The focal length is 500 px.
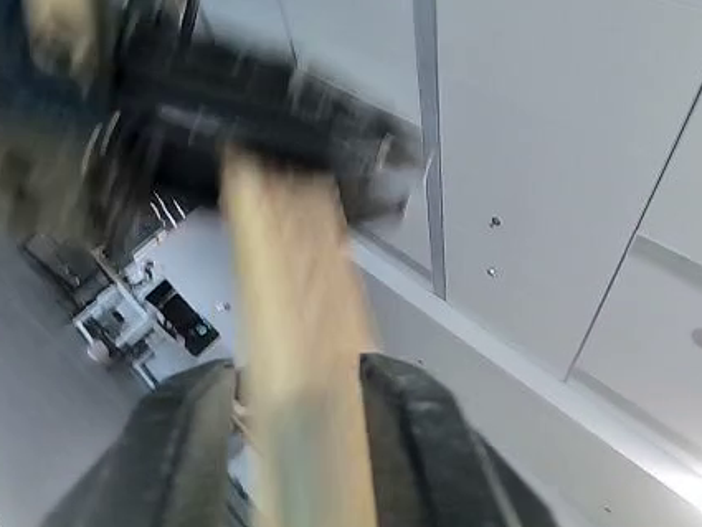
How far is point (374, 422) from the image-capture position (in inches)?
3.42

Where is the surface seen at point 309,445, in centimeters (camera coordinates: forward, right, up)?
(10.3, -0.9, -3.9)

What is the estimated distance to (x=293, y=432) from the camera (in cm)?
10.4

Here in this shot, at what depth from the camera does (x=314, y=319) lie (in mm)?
120

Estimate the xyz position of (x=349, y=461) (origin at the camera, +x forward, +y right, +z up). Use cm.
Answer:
(10.2, 0.0, -4.2)

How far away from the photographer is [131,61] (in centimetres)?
13.4

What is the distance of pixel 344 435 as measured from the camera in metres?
0.11

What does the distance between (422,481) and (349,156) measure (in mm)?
95

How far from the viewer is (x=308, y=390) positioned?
110 mm

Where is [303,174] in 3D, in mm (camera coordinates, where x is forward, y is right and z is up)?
(136, -13, 24)

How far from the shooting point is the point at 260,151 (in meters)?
0.13

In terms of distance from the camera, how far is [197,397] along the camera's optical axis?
7.6 centimetres

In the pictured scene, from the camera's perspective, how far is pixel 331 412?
108 mm
